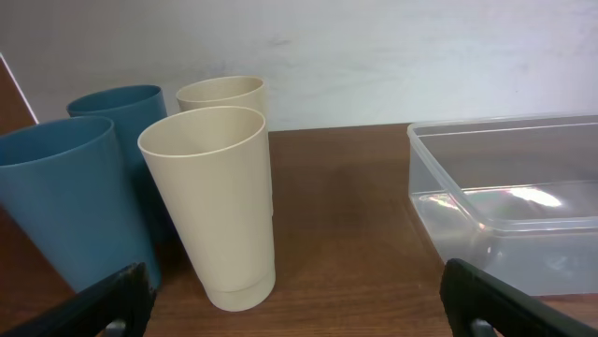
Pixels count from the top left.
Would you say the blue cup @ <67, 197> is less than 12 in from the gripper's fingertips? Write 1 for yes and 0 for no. 1
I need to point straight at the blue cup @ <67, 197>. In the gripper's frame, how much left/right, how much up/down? 6.4 in to the left, then 1.5 in down
